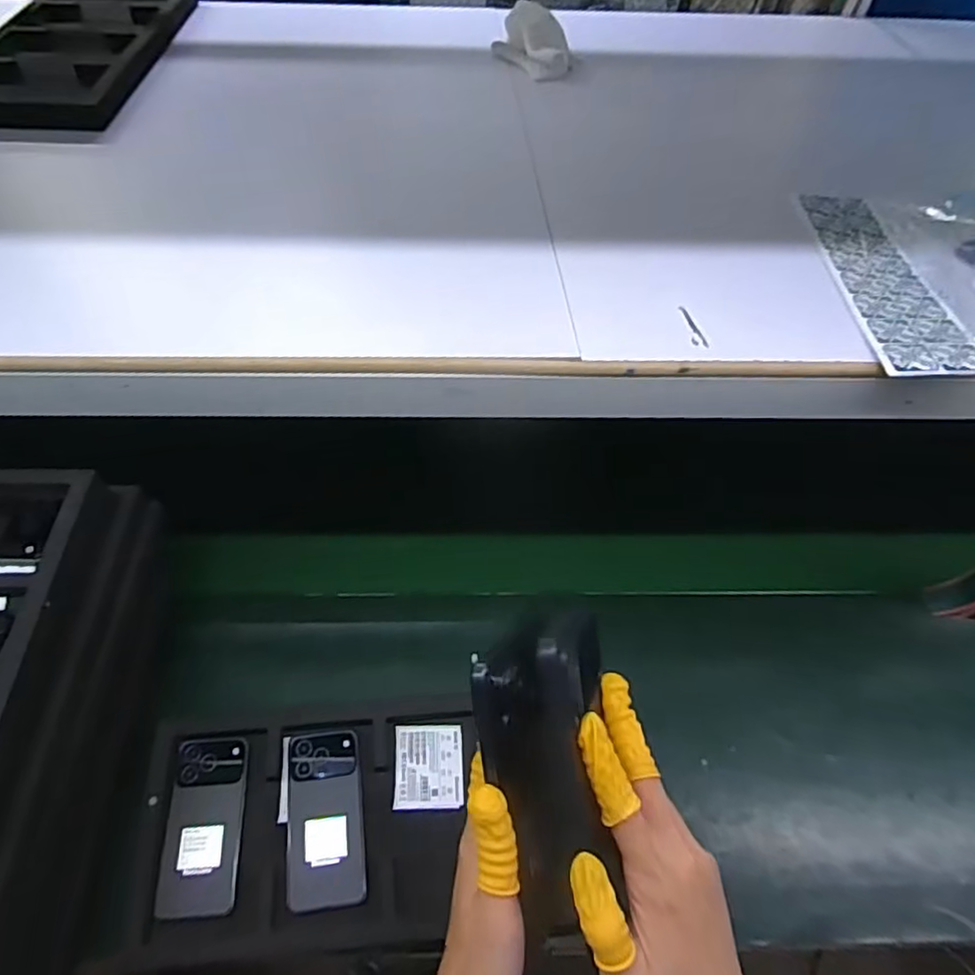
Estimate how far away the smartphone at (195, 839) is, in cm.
61.2
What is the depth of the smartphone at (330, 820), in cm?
62.7
